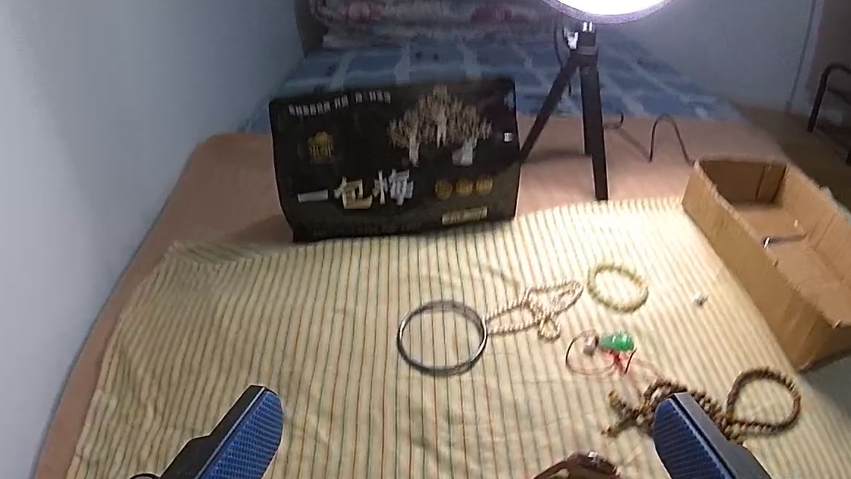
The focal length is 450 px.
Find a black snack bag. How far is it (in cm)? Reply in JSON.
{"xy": [415, 158], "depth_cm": 42.0}
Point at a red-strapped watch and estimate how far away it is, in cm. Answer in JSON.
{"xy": [586, 466], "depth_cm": 25.0}
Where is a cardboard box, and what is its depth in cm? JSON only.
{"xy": [822, 283], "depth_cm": 38.0}
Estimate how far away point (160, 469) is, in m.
0.25
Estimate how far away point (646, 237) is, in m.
0.45
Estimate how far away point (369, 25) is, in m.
1.08
